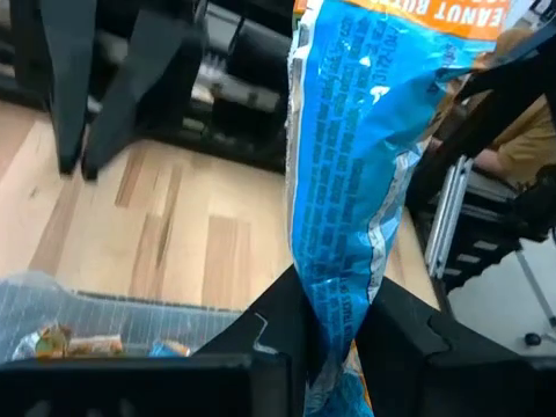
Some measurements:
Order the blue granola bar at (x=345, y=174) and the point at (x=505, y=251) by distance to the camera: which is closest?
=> the blue granola bar at (x=345, y=174)
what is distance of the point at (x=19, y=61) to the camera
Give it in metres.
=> approx. 0.169m
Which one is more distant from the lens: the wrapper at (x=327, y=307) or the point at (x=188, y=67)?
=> the point at (x=188, y=67)
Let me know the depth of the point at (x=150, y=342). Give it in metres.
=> approx. 0.285m
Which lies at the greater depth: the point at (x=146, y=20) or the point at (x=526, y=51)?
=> the point at (x=526, y=51)
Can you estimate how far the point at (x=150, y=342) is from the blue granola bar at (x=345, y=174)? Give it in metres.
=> approx. 0.266m
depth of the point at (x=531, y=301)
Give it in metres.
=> approx. 1.869m
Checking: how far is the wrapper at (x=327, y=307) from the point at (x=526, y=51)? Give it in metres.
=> approx. 0.407m
